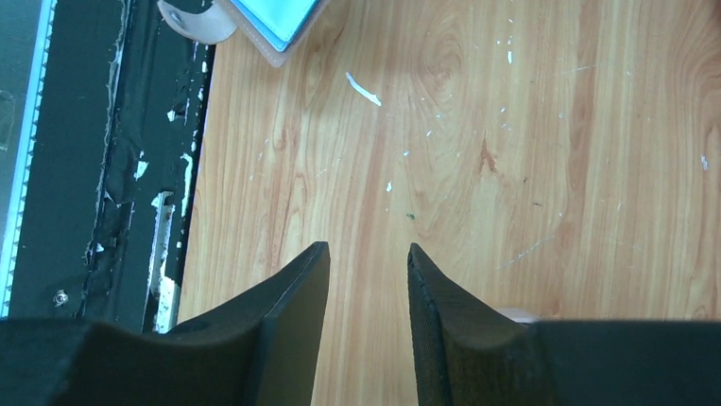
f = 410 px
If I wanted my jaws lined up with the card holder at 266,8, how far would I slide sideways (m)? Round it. 0.06 m to the left, roughly.
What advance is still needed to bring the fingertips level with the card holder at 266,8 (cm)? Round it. Approximately 13 cm.
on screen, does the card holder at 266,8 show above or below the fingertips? The card holder at 266,8 appears above the fingertips in the photo.
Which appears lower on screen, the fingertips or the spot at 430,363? In the picture, the spot at 430,363 appears lower than the fingertips.
